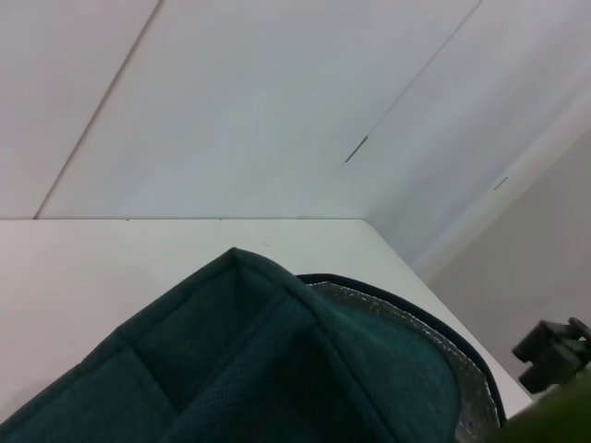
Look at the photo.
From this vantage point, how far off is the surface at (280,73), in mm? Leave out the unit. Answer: 495
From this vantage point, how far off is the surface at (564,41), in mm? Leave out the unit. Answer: 875
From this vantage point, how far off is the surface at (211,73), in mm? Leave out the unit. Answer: 441
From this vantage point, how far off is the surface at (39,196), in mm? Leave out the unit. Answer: 428
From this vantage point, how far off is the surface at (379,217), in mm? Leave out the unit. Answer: 980
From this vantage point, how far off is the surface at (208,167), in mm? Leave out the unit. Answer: 538
